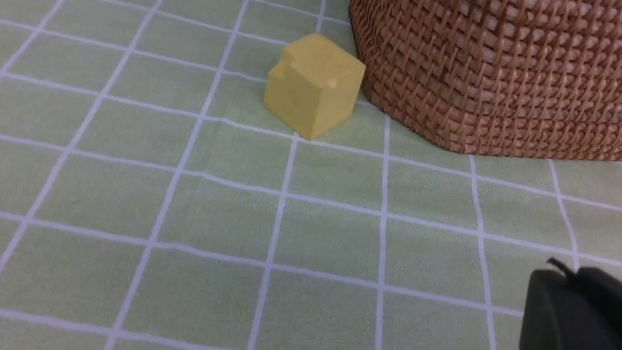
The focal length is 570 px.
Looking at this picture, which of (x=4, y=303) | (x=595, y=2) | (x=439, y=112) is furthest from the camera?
(x=439, y=112)

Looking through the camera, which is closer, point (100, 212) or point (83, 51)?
point (100, 212)

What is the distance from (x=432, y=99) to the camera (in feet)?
0.932

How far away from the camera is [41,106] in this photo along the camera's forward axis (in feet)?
0.860

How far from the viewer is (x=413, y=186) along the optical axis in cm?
27.8

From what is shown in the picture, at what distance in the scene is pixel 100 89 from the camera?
0.277 m

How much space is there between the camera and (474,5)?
0.806 feet

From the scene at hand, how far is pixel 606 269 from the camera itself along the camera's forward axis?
0.266 meters

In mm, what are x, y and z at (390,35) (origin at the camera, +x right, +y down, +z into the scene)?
(40, -71, 284)

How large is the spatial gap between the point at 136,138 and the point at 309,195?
8.2 centimetres

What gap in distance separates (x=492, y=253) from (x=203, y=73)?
171mm

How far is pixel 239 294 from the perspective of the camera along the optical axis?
21.8cm

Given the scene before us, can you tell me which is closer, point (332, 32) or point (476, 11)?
point (476, 11)

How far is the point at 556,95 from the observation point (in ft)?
0.906

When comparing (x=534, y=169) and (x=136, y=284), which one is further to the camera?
(x=534, y=169)

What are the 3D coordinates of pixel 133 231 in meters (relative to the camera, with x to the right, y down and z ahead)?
(-0.069, 0.022, 0.227)

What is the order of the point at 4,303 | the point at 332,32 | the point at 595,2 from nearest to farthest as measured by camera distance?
the point at 4,303 → the point at 595,2 → the point at 332,32

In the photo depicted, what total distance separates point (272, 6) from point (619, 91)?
208 mm

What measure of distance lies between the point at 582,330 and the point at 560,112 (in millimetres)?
221

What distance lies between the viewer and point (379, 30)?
0.953ft

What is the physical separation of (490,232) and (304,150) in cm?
9.8

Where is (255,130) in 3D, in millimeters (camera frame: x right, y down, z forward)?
(-27, -22, 280)
